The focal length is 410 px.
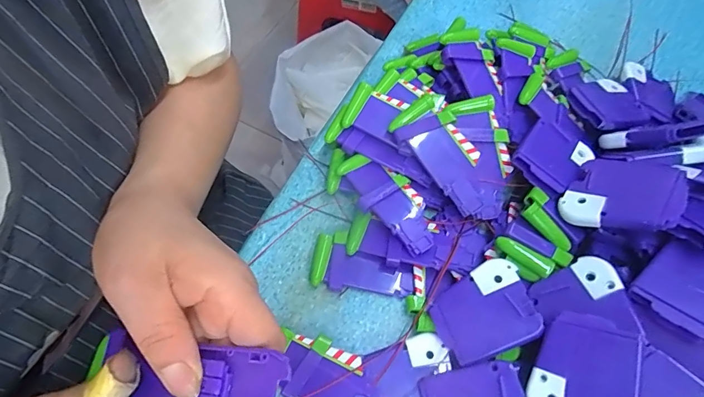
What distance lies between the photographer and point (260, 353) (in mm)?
179

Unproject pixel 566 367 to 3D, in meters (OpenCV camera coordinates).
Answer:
(0.119, 0.094, 0.226)

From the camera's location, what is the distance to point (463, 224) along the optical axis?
303 mm

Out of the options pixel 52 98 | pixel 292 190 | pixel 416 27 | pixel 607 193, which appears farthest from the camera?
pixel 416 27

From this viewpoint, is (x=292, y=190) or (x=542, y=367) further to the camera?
(x=292, y=190)

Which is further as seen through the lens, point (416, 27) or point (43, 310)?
point (416, 27)

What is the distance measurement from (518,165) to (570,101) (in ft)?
0.30

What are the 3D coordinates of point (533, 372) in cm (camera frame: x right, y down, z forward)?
(10.5, 10.1, 23.5)

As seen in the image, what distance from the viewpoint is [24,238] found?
183mm

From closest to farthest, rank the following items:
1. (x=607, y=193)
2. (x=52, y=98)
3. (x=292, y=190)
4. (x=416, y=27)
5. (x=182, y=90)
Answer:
(x=52, y=98) < (x=607, y=193) < (x=182, y=90) < (x=292, y=190) < (x=416, y=27)

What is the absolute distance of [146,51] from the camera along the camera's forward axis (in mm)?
245

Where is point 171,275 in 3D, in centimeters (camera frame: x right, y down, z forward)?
(-8.4, 3.6, 18.8)

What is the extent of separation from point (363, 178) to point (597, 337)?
0.18 metres

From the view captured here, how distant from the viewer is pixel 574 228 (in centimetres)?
26.8

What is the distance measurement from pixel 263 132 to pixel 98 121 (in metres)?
1.02

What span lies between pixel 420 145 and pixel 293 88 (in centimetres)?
58.5

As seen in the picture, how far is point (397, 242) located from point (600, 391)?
14.3 cm

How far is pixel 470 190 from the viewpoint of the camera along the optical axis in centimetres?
29.4

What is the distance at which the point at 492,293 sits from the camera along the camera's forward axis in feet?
0.85

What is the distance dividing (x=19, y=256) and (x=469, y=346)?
243 mm

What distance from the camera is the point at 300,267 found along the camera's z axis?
1.002 feet

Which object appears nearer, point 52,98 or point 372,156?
point 52,98

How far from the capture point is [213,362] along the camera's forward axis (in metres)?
0.19
